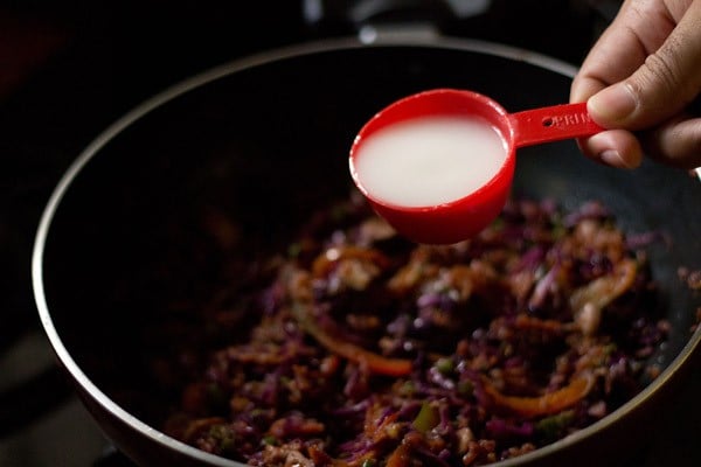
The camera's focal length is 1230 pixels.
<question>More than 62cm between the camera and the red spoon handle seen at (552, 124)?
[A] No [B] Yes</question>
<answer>[A]</answer>
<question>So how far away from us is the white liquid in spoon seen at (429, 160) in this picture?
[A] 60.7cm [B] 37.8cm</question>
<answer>[B]</answer>
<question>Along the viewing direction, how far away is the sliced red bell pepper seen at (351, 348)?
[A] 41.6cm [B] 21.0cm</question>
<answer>[A]</answer>
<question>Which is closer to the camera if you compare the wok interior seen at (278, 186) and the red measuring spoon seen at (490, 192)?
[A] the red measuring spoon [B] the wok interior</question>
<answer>[A]</answer>
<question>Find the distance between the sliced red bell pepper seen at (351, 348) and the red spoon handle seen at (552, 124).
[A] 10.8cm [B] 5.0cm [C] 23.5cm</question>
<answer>[A]</answer>
